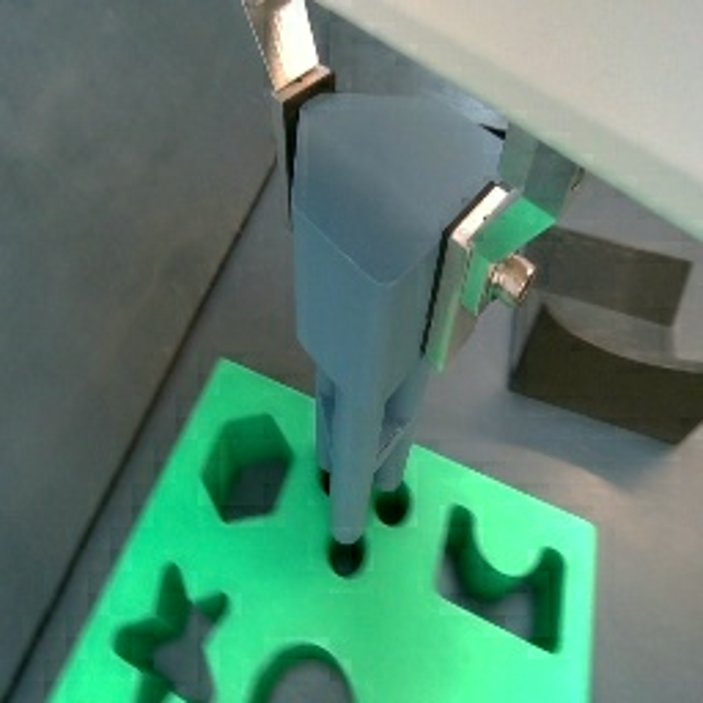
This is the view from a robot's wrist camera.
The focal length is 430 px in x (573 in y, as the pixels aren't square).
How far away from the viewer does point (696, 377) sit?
Maybe 25 centimeters.
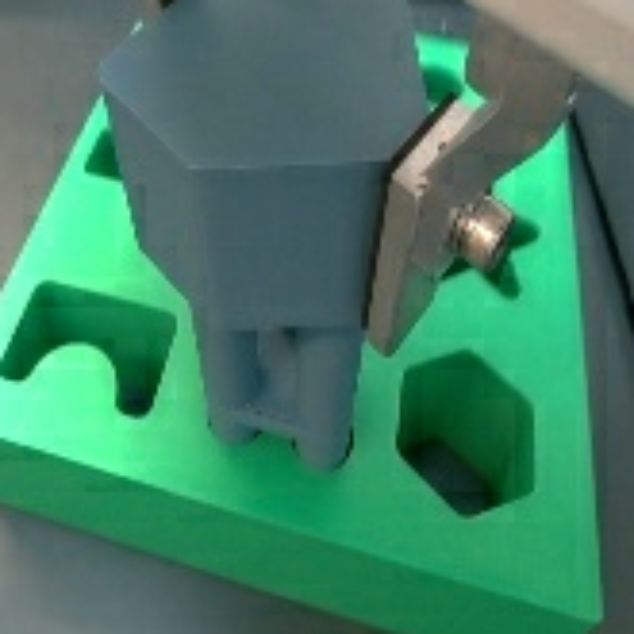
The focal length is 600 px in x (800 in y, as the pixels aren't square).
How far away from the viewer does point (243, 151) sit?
Maybe 12 centimeters.
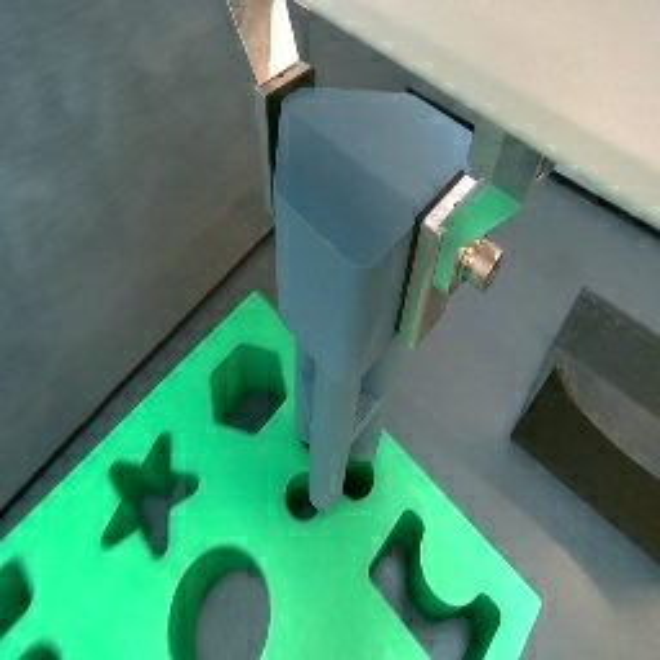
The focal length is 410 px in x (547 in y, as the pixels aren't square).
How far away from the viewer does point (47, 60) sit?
Maybe 27 centimeters.
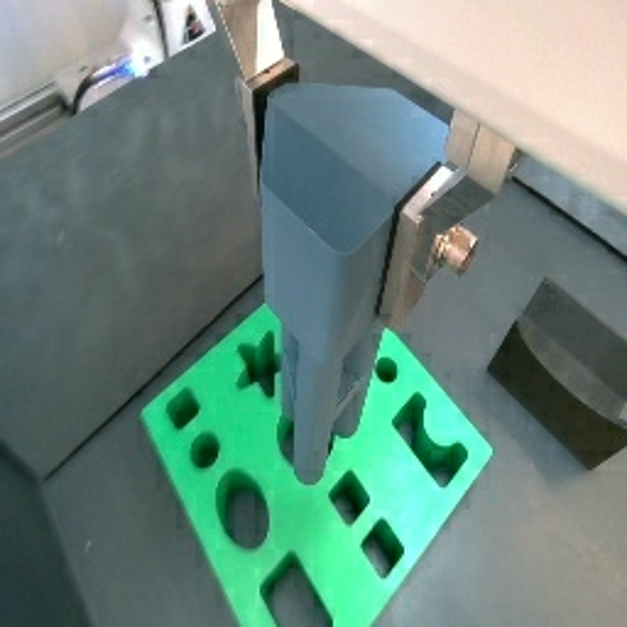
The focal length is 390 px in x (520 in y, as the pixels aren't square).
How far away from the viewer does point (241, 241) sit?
Maybe 45 centimeters.
